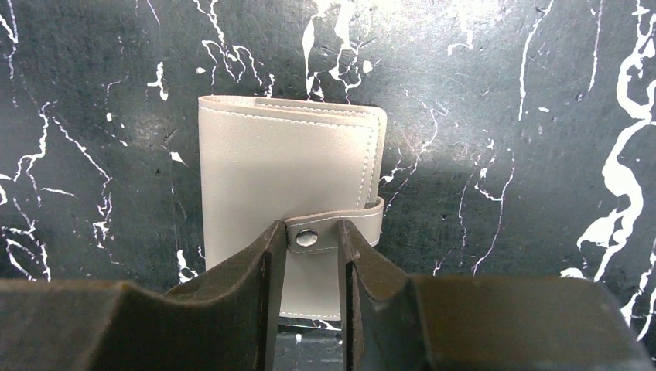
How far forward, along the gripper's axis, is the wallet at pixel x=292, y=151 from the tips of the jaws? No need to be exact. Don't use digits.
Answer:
Eighteen millimetres.
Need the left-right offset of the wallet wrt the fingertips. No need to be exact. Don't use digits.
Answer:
Seven millimetres left.
